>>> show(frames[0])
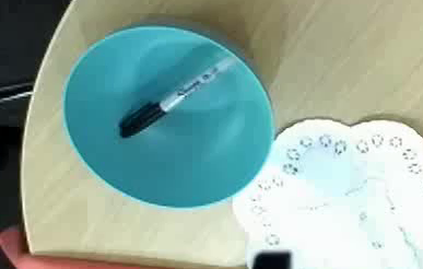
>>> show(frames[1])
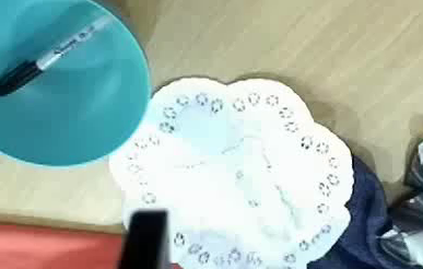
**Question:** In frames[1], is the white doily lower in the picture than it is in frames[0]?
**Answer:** no

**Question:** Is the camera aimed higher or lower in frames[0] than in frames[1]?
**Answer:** higher

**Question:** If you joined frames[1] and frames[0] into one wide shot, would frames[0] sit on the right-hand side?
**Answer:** no

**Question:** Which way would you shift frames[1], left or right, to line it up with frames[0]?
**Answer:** right

